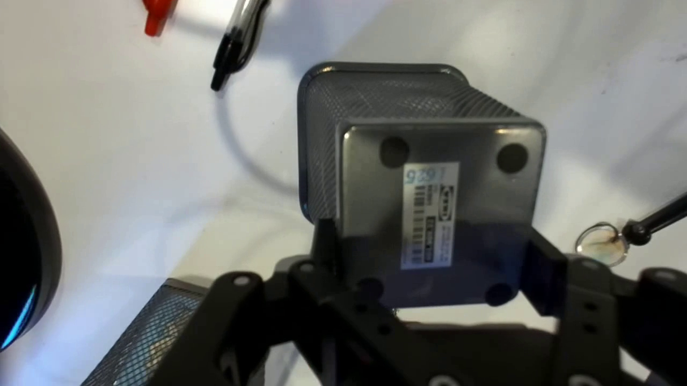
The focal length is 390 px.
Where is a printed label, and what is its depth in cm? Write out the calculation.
Pixel: (430, 178)
Opposite edges: (403, 215), (455, 216)
Size in the image = sqrt((455 - 403)^2 + (216 - 215)^2) = 52 px
Actual size ≈ 1.8 cm
Distance from the camera = focal length * actual size / size in the image = 390 * 1.8 / 52 = 13.5 cm
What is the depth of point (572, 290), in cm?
10.1
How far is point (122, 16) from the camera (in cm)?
19.6
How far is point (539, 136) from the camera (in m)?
0.13
